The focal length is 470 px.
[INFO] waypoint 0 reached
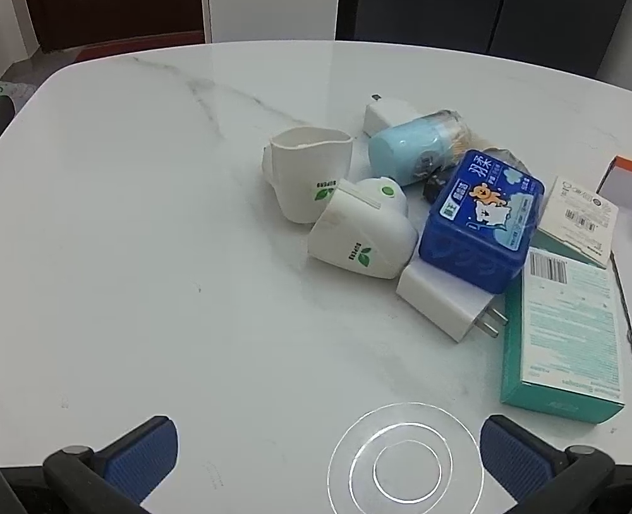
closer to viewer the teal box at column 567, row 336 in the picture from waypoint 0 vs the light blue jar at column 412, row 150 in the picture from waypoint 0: teal box
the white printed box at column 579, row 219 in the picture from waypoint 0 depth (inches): 12.1
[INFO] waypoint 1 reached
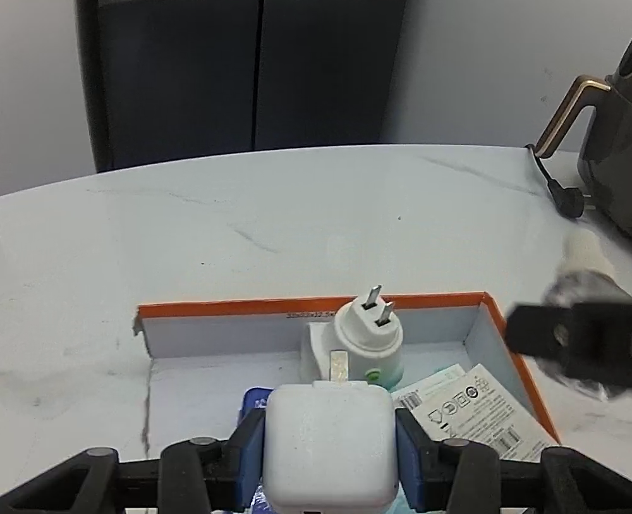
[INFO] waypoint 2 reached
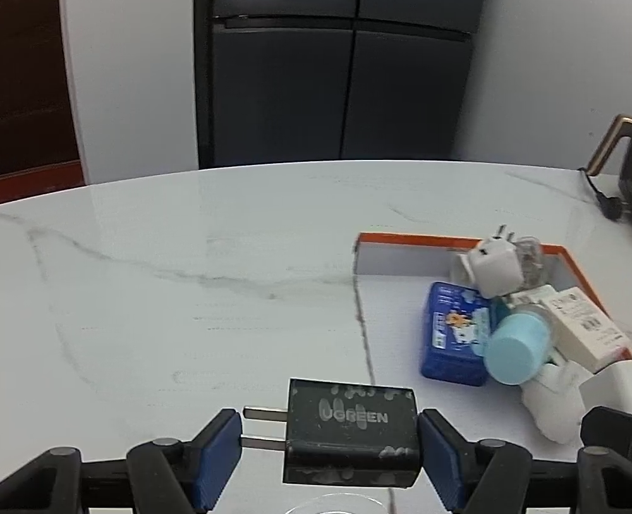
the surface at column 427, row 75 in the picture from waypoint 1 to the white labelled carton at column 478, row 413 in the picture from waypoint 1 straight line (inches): 47.6
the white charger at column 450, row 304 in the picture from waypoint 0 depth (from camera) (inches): 10.1
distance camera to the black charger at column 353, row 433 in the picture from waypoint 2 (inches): 5.3
